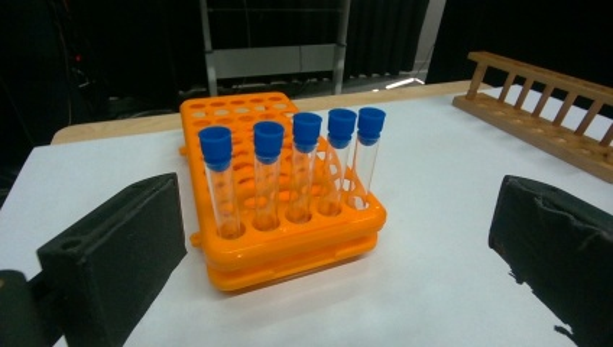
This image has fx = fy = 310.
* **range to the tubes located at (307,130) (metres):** 0.172
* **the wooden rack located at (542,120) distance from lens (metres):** 0.452
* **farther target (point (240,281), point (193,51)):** point (193,51)
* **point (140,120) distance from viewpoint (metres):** 0.460
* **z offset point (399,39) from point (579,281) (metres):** 2.440
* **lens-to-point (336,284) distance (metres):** 0.226
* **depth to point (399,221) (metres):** 0.283
